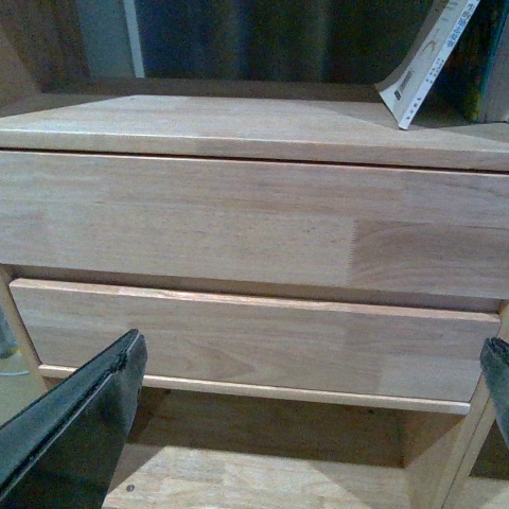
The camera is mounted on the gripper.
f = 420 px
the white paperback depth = 422mm.
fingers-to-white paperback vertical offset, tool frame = Up: 5mm.
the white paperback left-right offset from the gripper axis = Right: 121mm.
